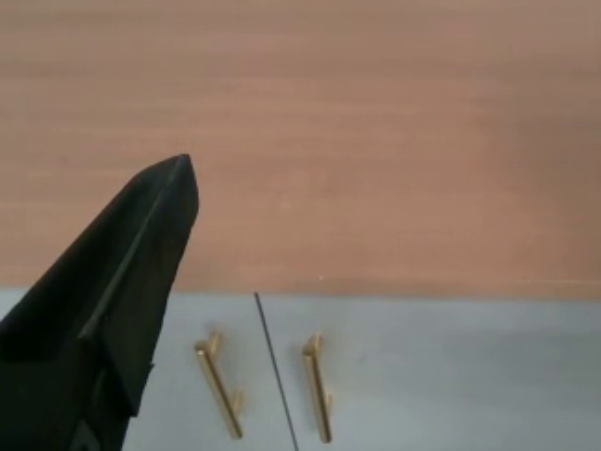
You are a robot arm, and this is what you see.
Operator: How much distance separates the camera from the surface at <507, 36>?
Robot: Roughly 61.3 cm.
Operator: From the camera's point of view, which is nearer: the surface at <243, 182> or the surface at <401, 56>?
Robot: The surface at <243, 182>.
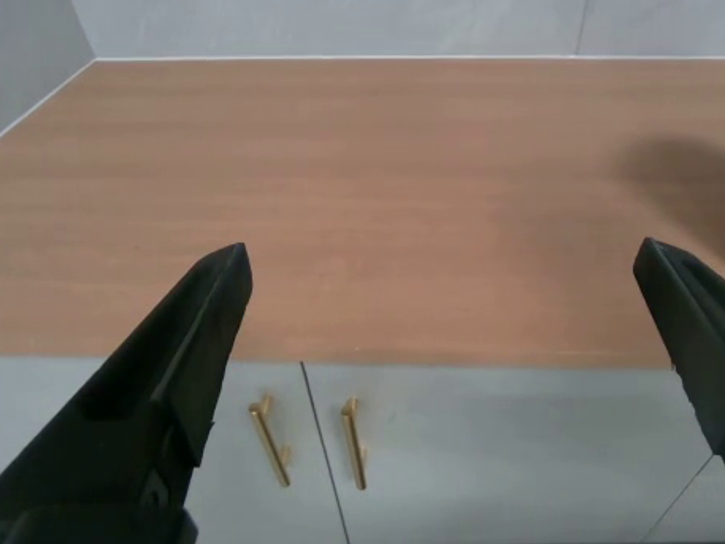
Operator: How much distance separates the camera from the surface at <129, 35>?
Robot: Roughly 88.4 cm.
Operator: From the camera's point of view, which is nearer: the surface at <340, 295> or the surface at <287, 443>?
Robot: The surface at <340, 295>.
